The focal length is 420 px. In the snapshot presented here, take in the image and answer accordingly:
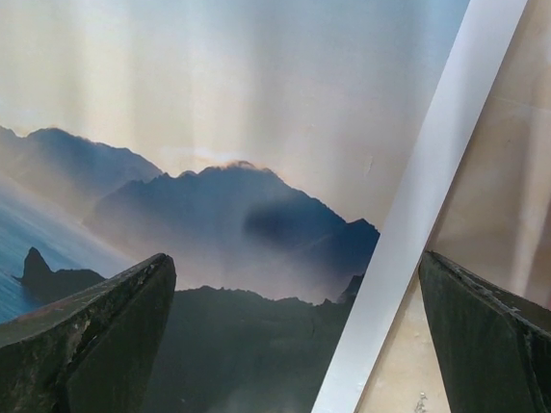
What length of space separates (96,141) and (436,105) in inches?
6.21

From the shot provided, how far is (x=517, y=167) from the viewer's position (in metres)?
0.13

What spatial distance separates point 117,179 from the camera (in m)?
0.21

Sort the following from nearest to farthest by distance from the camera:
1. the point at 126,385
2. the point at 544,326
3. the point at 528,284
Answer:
the point at 544,326, the point at 126,385, the point at 528,284

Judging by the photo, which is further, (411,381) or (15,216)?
(15,216)

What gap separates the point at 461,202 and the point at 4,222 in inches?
9.80

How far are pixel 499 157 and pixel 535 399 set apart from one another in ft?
0.27

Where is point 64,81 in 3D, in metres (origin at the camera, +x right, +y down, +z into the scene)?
(-0.103, -0.061, 0.210)

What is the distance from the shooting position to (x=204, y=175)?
0.604 feet

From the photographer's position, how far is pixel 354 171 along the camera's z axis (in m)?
0.15

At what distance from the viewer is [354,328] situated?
6.58 inches

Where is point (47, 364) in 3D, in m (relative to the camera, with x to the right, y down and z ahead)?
(-0.041, 0.029, 0.078)

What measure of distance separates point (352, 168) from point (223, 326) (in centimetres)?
9.7

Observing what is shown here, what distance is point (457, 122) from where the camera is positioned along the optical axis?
0.14 metres

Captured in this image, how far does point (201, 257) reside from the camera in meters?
0.19

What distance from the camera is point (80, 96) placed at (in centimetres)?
20.7

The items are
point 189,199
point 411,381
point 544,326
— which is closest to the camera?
point 544,326

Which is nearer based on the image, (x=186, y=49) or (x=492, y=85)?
(x=492, y=85)

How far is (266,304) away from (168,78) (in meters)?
0.11

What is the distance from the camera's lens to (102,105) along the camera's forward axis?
0.662 ft

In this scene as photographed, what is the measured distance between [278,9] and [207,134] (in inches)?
2.28

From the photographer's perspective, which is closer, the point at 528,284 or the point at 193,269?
the point at 528,284

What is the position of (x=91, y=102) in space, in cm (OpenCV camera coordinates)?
(-8.7, -5.0, 20.5)
